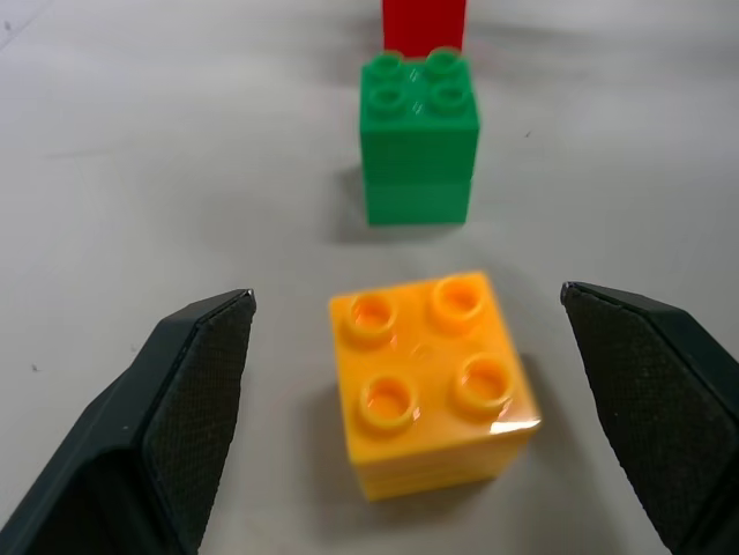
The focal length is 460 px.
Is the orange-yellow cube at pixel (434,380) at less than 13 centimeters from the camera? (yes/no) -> Yes
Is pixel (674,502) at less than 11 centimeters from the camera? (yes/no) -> Yes
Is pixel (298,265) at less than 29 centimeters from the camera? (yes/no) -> Yes
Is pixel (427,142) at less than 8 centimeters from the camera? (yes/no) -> No
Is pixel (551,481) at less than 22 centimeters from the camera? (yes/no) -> Yes
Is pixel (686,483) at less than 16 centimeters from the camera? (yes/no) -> Yes
